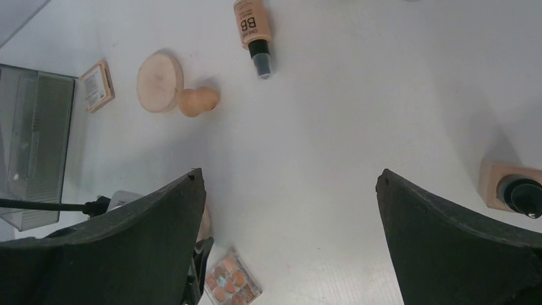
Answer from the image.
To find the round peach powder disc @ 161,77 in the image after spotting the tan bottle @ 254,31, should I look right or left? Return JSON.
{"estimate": "left"}
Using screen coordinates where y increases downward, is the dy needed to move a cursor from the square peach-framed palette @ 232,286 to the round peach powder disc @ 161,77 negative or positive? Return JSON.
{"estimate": "negative"}
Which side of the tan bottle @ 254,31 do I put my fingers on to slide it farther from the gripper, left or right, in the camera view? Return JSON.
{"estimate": "right"}
